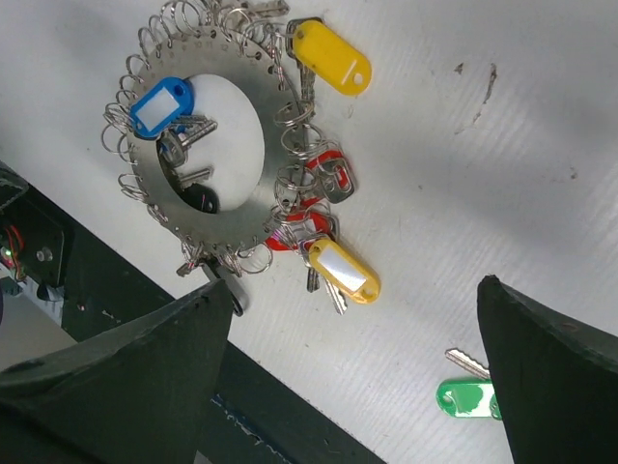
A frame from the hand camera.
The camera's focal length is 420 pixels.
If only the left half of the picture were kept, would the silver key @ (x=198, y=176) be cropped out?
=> No
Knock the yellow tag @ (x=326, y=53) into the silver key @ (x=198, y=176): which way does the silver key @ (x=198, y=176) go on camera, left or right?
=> Left
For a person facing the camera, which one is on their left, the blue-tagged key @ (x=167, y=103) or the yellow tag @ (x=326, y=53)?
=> The yellow tag
